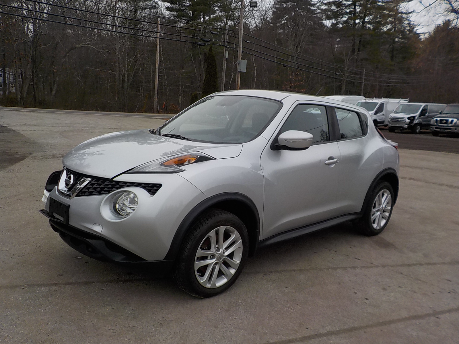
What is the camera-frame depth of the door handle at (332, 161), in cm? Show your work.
Edge pixels: (324, 161), (338, 162)
Real size across the view ≈ 13.0 cm
Size in the image = √((338 − 324)² + (162 − 161)²) = 14 px
Focal length ≈ 400 px
Depth = focal length × real size / size in the image = 400 × 13.0 / 14 = 371.4 cm
